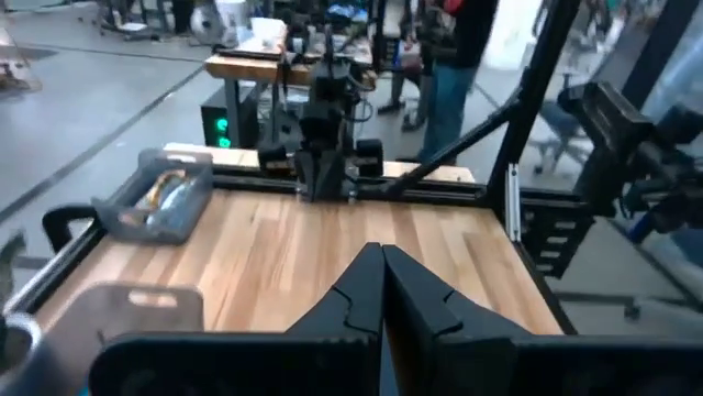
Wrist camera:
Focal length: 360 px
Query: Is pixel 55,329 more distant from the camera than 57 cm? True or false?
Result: False
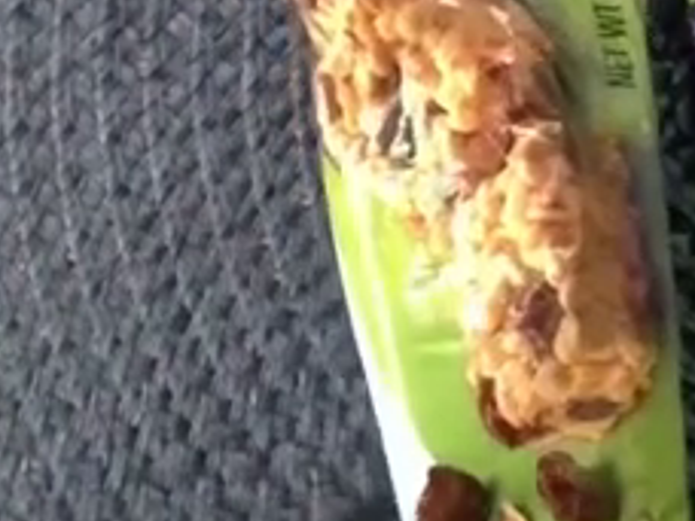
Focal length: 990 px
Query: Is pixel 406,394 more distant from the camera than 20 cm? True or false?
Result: False
